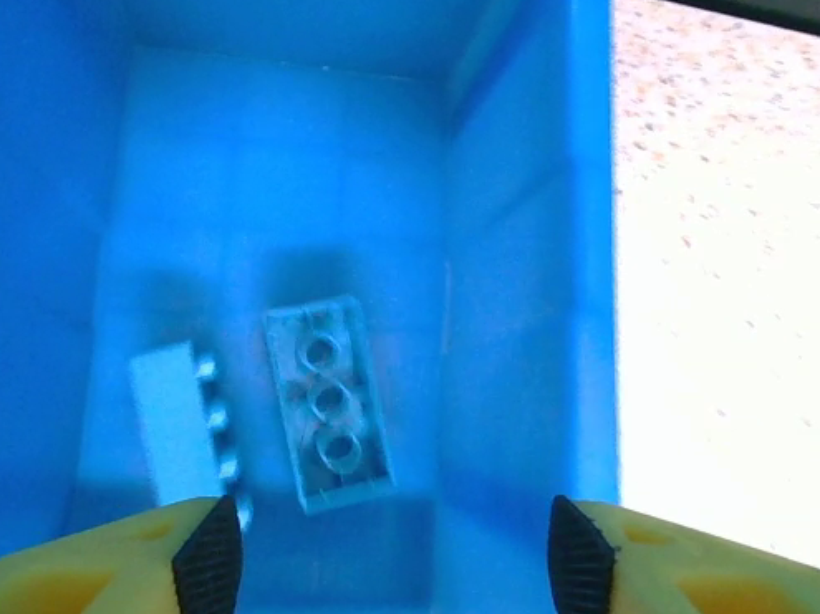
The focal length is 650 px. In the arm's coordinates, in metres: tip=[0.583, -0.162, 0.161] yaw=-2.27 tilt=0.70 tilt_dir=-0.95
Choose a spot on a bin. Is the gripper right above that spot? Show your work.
Bin: at (151, 121)
Where the gripper would land: (320, 470)
Error right in the picture ≈ -0.065 m
Error up in the picture ≈ 0.127 m
Picture right, in the arm's axes = (cos(yaw), sin(yaw)) = (cos(-2.27), sin(-2.27)) = (-0.644, -0.765)
Picture up, in the arm's axes = (-sin(yaw), cos(yaw)) = (0.765, -0.644)
Move = error right × picture right + error up × picture up = -0.065 × (-0.644, -0.765) + 0.127 × (0.765, -0.644) = (0.139, -0.032) m
Goal = tip + move = (0.583, -0.162) + (0.139, -0.032) = (0.722, -0.194) m
Distance to move = √(0.139² + (-0.032)²) = 0.143 m
Lined up (within 0.02 m)? 0.143 ≥ 0.02, so no
